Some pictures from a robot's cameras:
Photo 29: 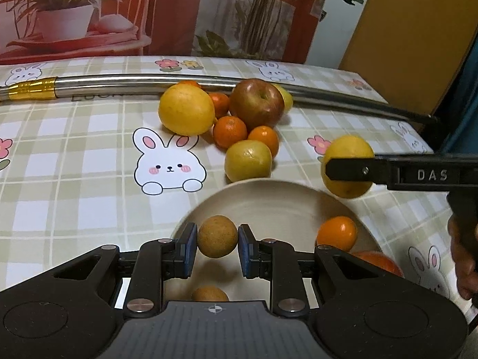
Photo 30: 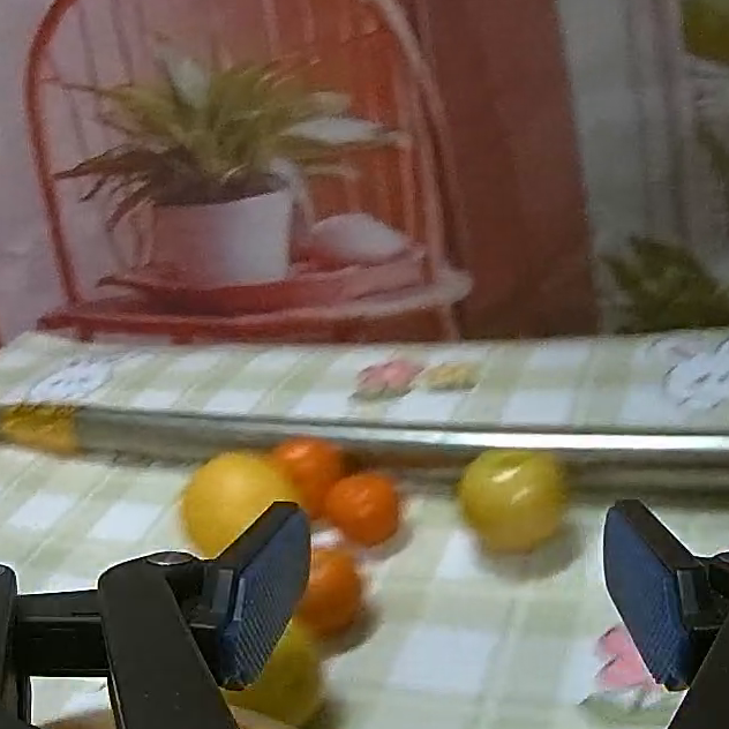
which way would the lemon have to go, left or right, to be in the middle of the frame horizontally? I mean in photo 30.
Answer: Right
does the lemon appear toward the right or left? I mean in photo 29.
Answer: Right
